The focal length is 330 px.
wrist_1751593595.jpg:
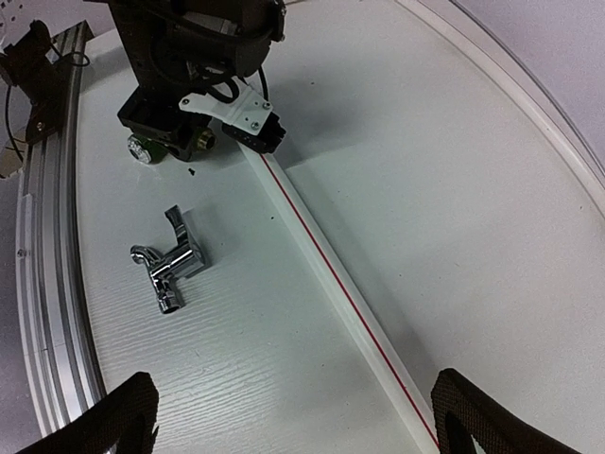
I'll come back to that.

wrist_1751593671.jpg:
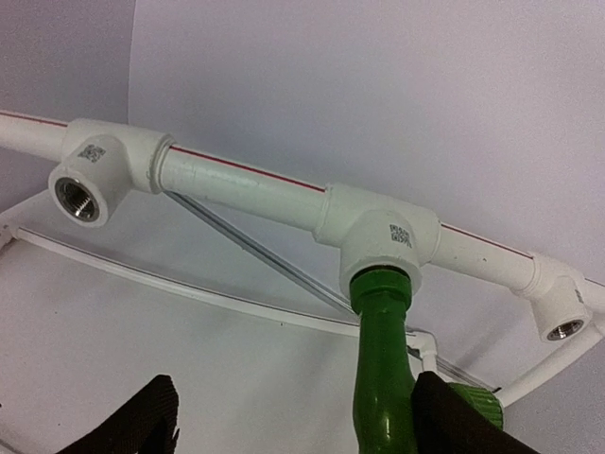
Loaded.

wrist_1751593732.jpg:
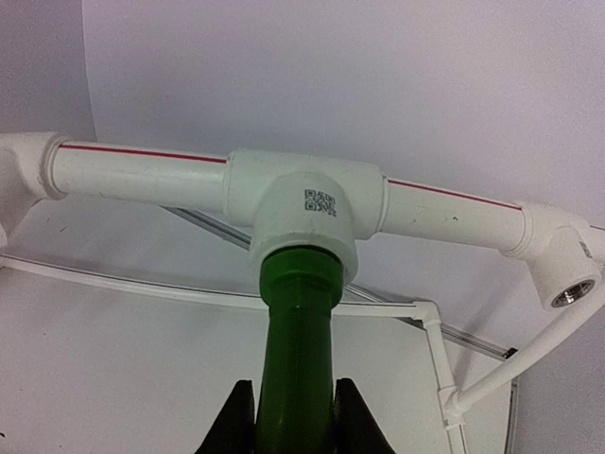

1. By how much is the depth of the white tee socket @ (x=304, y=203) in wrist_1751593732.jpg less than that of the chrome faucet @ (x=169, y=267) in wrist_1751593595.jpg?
6.8 inches.
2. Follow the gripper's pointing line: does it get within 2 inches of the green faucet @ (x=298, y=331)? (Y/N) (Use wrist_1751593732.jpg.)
Y.
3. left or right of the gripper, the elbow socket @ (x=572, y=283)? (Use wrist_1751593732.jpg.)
Right.
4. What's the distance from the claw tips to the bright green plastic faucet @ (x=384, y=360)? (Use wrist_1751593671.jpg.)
1.3 inches.
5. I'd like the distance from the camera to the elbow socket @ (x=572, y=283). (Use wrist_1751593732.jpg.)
4.8 inches.
